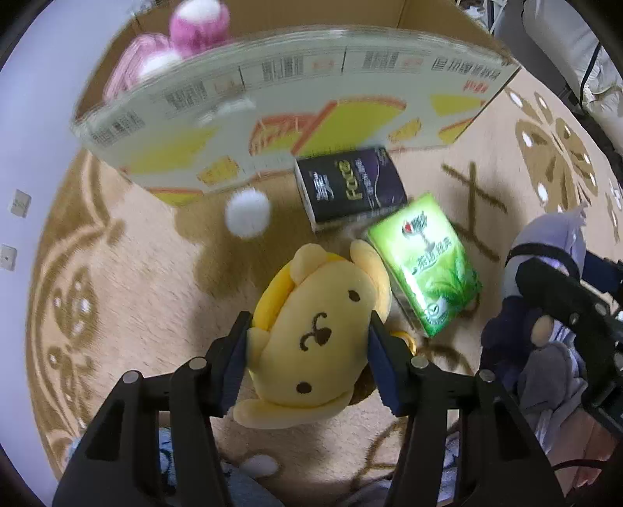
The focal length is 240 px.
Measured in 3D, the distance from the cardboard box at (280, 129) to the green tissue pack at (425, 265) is 4 inches.
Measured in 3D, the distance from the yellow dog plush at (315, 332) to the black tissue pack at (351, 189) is 3 inches.
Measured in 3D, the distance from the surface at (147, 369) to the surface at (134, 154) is 6 inches.
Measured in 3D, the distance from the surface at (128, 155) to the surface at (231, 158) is 2 inches.
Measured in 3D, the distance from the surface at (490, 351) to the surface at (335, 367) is 3 inches.
